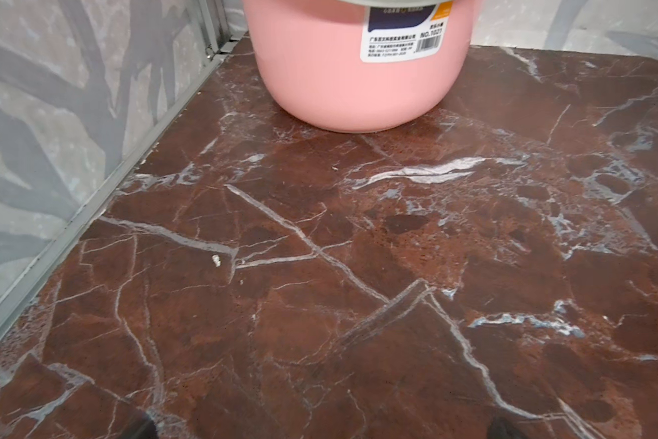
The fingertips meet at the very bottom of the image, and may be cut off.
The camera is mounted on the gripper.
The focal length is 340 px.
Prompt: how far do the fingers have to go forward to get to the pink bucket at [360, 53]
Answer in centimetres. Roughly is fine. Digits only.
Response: 17

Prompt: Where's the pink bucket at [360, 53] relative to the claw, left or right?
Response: right

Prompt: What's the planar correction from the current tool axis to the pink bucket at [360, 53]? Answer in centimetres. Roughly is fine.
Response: right: 2 and up: 9

